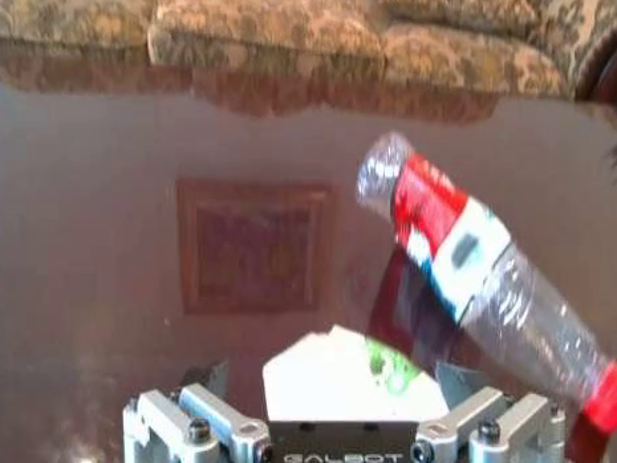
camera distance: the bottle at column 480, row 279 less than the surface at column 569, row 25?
Yes.
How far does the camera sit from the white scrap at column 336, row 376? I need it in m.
Its depth is about 0.29 m.
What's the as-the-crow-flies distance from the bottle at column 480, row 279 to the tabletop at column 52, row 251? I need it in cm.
33 cm or so.
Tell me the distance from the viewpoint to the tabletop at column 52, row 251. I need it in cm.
Roughly 34 cm.
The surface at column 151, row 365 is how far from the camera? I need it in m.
It's 0.28 m away.
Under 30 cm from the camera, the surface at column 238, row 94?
No.
